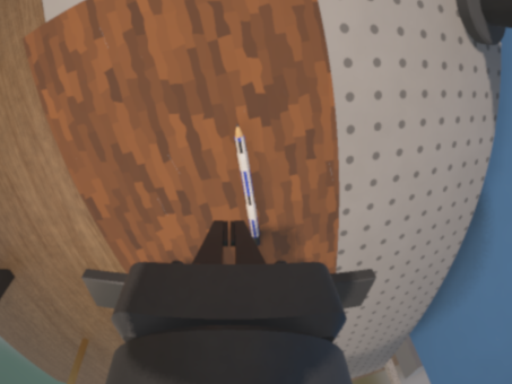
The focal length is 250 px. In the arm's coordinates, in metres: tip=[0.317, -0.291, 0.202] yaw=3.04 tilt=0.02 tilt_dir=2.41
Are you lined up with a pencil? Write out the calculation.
Pencil: pixel (246, 184)
Where the gripper would land: (227, 154)
Offset right in the image ≈ 0.018 m
Offset up in the image ≈ -0.027 m
Image right, in the arm's axes = (cos(yaw), sin(yaw)) = (cos(3.04), sin(3.04)) = (-0.995, 0.101)
Image up, in the arm's axes = (-sin(yaw), cos(yaw)) = (-0.101, -0.995)
Move = offset right * image right + offset up * image up = 0.018 * (-0.995, 0.101) + (-0.027) * (-0.101, -0.995) = (-0.015, 0.029) m
New position = tip + move = (0.317, -0.291) + (-0.015, 0.029) = (0.302, -0.262) m
Length of the move = sqrt((-0.015)^2 + 0.029^2) = 0.033 m
Lined up (within 0.02 m)? 0.033 >= 0.02, so no
